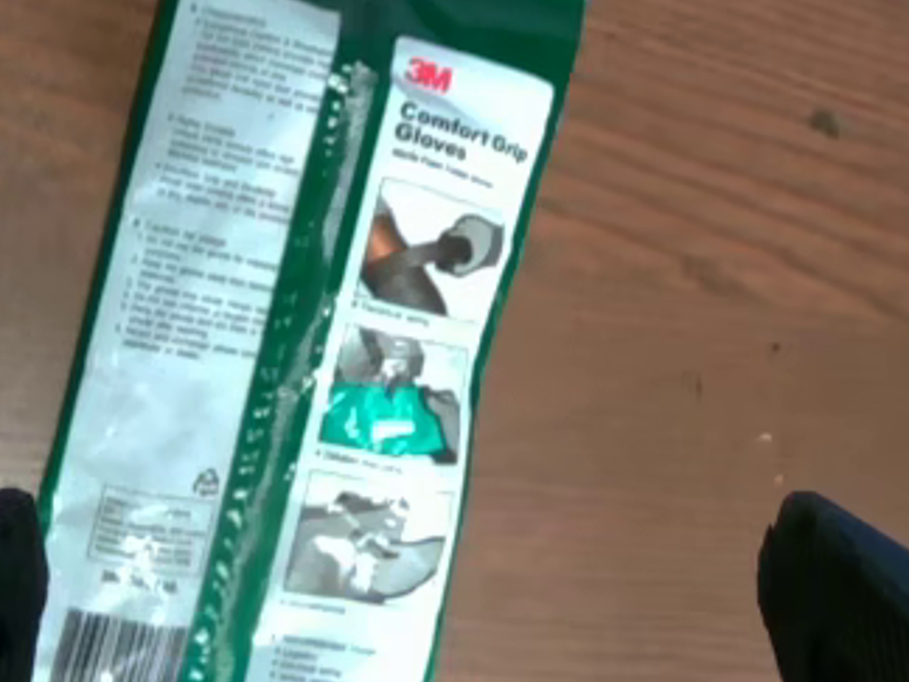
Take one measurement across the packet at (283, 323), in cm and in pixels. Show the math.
Real size ~ 12.5 cm
Edge pixels: (96, 280), (482, 369)
Size in the image = sqrt((482 - 96)**2 + (369 - 280)**2) = 396 px
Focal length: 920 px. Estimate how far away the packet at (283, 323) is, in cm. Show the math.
Depth = focal length * real size / size in the image = 920 * 12.5 / 396 = 29.0 cm
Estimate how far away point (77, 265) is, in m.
0.28
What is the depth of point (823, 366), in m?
0.36
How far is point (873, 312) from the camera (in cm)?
37.3
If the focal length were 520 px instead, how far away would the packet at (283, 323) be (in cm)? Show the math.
Depth = focal length * real size / size in the image = 520 * 12.5 / 396 = 16.4 cm
